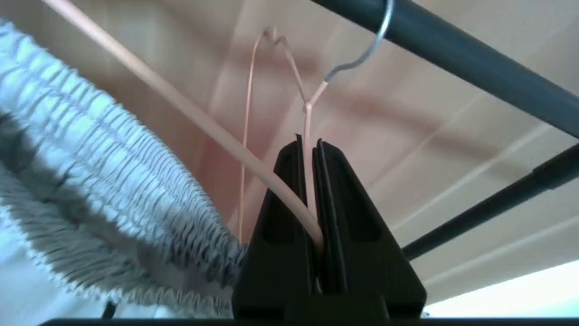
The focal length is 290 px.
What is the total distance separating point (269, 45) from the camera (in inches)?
14.79

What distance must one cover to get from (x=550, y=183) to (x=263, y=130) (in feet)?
1.24

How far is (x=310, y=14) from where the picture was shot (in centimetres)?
34.1

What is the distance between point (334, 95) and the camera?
1.470 feet

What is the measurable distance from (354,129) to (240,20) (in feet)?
0.84

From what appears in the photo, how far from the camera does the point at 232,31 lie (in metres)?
0.36

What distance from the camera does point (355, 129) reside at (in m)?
0.50

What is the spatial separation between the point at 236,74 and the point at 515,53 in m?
0.37

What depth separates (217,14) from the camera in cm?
34.5

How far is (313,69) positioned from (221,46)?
0.13 metres

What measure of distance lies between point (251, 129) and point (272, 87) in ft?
0.33

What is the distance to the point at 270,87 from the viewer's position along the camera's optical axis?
16.92 inches

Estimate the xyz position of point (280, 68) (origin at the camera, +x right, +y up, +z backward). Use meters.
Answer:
(-0.010, 0.130, -0.403)

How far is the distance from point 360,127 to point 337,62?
139mm

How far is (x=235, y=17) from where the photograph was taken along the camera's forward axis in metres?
0.34

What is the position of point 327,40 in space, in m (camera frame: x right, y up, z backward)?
(0.050, 0.154, -0.367)

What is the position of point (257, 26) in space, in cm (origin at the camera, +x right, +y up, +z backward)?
(-3.7, 16.5, -35.4)

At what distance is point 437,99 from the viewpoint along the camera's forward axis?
44.5 cm
